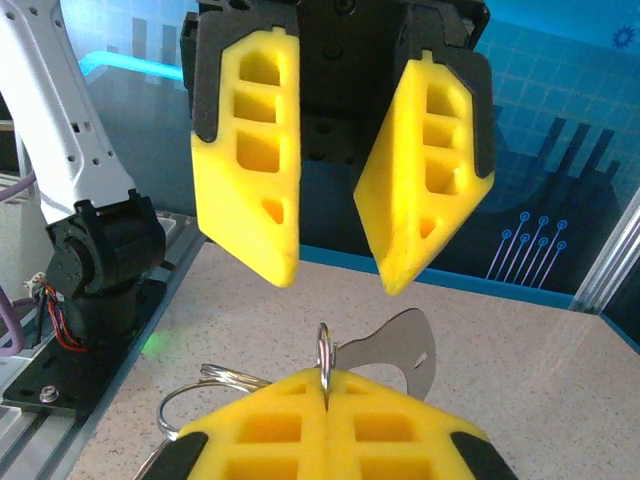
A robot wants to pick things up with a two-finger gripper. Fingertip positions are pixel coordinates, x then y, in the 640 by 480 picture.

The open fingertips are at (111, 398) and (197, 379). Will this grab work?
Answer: No

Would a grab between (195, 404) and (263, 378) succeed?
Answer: Yes

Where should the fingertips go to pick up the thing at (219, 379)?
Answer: [[211, 392], [241, 384]]

